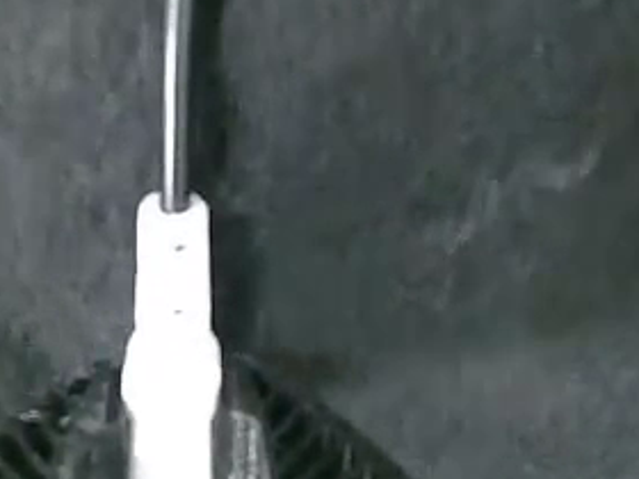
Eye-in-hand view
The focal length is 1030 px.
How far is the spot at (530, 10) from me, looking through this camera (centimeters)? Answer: 10.2 centimeters
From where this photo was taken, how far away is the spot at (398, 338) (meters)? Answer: 0.123 meters
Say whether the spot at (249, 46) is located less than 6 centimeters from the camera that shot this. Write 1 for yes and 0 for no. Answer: 0
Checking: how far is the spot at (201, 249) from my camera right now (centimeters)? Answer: 11.2 centimeters
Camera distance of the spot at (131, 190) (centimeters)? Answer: 11.2 centimeters
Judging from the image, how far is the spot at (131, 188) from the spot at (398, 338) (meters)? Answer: 0.036 meters
